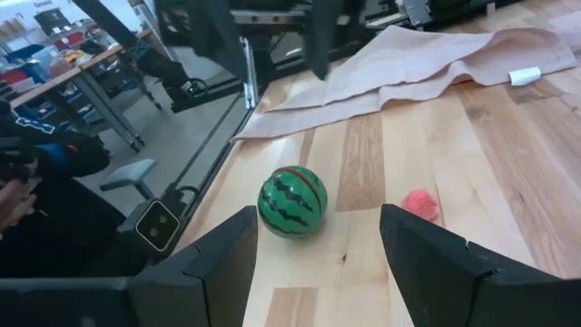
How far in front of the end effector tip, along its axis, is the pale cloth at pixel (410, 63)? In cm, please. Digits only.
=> 36.3
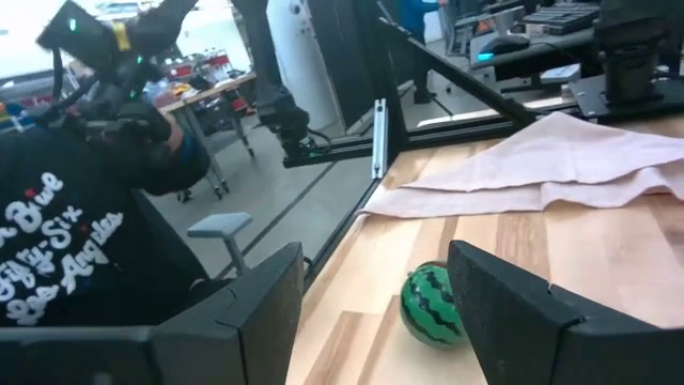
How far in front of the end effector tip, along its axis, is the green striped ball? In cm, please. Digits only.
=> 9.8
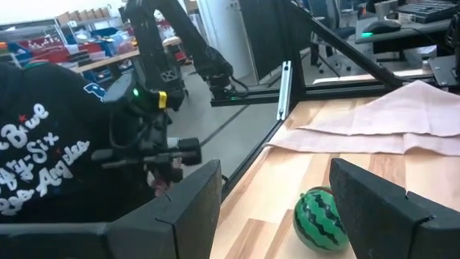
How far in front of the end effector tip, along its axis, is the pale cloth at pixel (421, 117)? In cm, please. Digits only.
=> 31.9
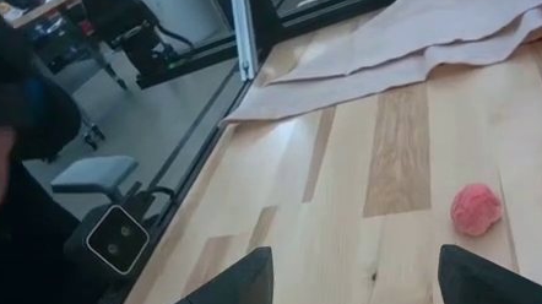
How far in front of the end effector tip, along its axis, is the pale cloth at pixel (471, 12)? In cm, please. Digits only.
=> 36.3
